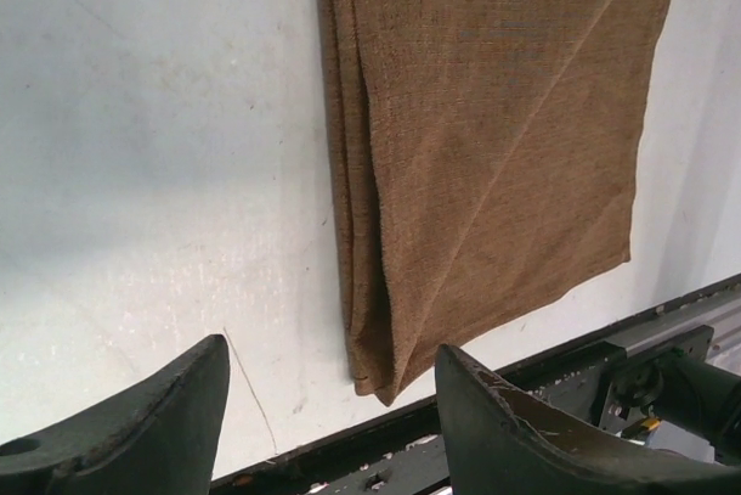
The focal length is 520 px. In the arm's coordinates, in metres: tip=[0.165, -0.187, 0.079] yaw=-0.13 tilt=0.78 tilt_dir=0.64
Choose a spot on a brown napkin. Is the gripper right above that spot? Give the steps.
Brown napkin: pixel (486, 90)
Going straight down, the gripper lands at: (225, 285)
Error right in the picture ≈ 0.134 m
Error up in the picture ≈ 0.071 m
Picture right, in the arm's axes = (cos(yaw), sin(yaw)) = (cos(-0.13), sin(-0.13)) = (0.992, -0.130)
Picture up, in the arm's axes = (-sin(yaw), cos(yaw)) = (0.130, 0.992)
Move = error right × picture right + error up × picture up = 0.134 × (0.992, -0.130) + 0.071 × (0.130, 0.992) = (0.142, 0.053) m
Target = tip + move = (0.165, -0.187) + (0.142, 0.053) = (0.307, -0.134) m
Distance to move = √(0.142² + 0.053²) = 0.152 m
Lined up (within 0.02 m)? 0.152 ≥ 0.02, so no
